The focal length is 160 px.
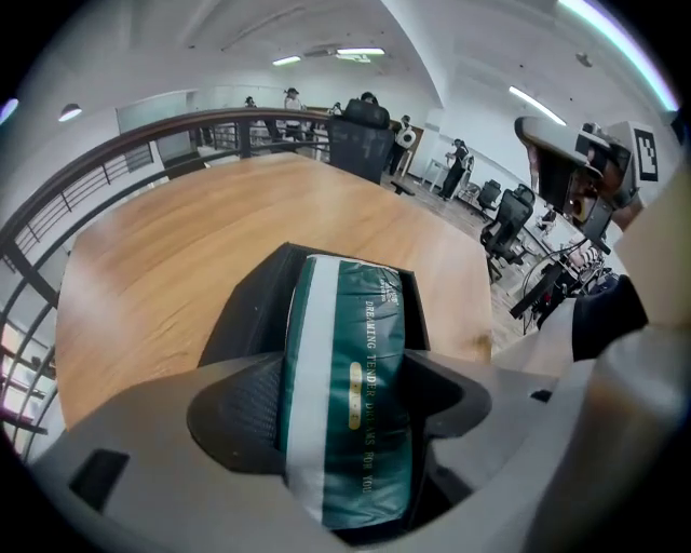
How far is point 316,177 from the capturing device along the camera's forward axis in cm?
52.2

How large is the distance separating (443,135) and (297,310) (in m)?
5.263

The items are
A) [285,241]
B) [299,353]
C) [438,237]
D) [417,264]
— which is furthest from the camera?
[438,237]

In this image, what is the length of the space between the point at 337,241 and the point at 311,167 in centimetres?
48.5

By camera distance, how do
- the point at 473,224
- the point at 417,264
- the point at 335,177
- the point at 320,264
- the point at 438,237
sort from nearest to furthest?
the point at 320,264
the point at 417,264
the point at 438,237
the point at 335,177
the point at 473,224

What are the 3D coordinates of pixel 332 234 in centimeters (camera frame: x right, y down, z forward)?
(-2.2, -7.9, 31.5)

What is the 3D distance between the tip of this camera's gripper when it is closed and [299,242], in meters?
0.221

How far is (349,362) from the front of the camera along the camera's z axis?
70 millimetres

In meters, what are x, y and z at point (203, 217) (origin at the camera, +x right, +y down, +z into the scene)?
(-0.295, -0.121, 0.272)

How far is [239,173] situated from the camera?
44.6 cm

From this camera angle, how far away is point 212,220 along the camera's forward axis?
0.888ft

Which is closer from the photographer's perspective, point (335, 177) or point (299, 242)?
point (299, 242)

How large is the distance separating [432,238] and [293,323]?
0.443 meters

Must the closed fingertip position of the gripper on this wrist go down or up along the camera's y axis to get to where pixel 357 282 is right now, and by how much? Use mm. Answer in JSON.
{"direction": "up", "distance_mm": 49}

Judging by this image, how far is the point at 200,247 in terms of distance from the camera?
0.731 feet

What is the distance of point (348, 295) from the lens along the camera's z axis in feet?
0.280

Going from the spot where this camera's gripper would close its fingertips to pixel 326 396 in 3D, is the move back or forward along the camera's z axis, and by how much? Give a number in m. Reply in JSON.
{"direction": "back", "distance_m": 0.042}

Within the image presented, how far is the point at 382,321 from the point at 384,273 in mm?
29

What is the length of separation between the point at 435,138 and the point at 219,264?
5.254 metres

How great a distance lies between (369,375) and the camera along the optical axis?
70mm

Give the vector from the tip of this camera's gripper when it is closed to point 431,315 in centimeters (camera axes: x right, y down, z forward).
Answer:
(13.2, 1.2, 12.7)

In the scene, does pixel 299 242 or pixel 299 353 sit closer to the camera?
pixel 299 353

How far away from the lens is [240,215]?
0.978ft

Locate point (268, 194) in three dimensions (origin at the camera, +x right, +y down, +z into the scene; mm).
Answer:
(-193, -206, 375)

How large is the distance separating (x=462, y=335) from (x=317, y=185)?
1.753 feet

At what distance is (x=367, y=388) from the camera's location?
0.227 feet

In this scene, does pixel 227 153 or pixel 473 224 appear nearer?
pixel 227 153
